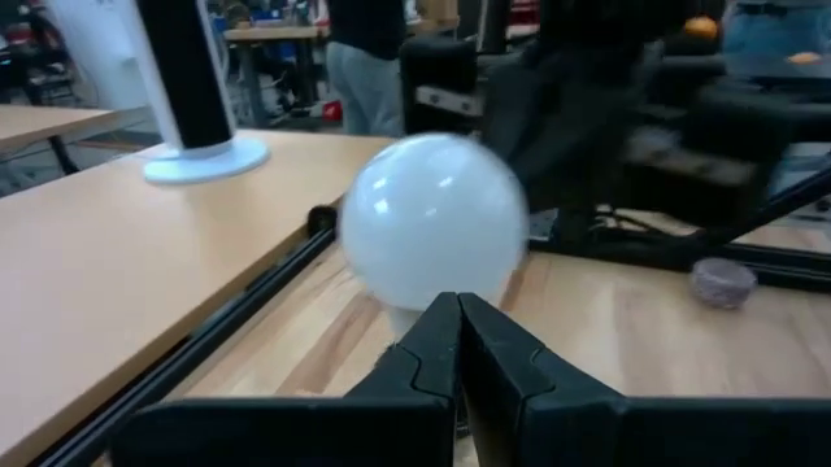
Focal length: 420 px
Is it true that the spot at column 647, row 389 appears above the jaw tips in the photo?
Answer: No
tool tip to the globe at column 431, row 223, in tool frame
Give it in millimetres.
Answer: Left 7 mm; up 21 mm; forward 8 mm
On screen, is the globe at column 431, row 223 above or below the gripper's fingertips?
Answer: Above
